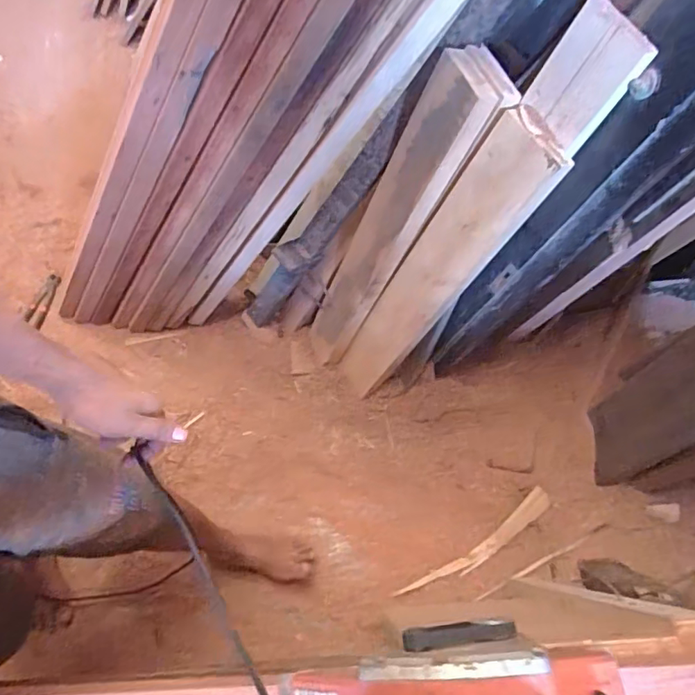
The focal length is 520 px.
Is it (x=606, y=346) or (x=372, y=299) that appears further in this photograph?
(x=606, y=346)

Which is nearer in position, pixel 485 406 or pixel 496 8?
pixel 496 8

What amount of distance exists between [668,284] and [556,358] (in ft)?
0.927

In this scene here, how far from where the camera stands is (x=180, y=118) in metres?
0.819

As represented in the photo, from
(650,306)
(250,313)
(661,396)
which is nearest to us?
(661,396)

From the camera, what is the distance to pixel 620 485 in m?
1.070

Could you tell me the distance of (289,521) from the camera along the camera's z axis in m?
1.182

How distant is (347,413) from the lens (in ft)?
4.047

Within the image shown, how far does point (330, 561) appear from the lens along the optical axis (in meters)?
1.161

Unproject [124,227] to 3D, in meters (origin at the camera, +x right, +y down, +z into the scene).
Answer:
(-0.447, -0.242, 1.042)

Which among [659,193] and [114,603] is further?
[114,603]

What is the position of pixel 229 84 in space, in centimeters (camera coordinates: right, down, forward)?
(-17.2, -38.4, 74.9)

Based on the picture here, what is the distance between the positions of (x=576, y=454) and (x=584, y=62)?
781mm

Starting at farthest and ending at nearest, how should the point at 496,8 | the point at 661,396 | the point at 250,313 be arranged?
the point at 250,313 > the point at 661,396 > the point at 496,8

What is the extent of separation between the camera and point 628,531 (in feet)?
3.409

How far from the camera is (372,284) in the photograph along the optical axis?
100.8cm

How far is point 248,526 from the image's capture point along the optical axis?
118.2cm

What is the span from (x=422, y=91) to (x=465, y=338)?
0.480 m

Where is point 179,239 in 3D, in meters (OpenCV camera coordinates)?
(-0.338, -0.218, 1.045)

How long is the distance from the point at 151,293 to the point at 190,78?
1.974ft

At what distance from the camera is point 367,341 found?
112.4cm

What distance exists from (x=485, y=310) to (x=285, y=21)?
22.76 inches

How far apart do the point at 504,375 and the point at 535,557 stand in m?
0.385
